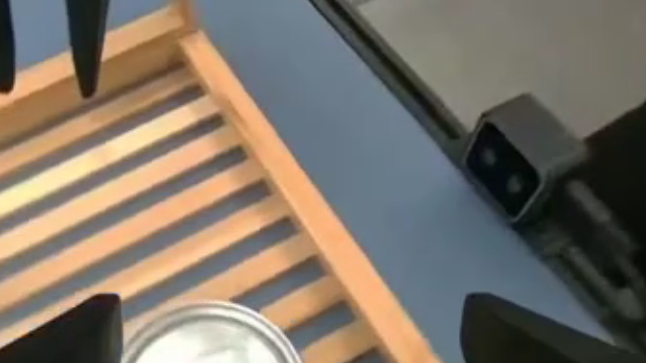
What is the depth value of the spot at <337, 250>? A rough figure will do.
12 inches, roughly.
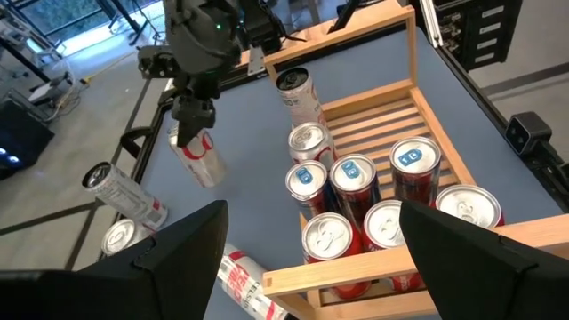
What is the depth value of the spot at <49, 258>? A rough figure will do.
77 inches, roughly.
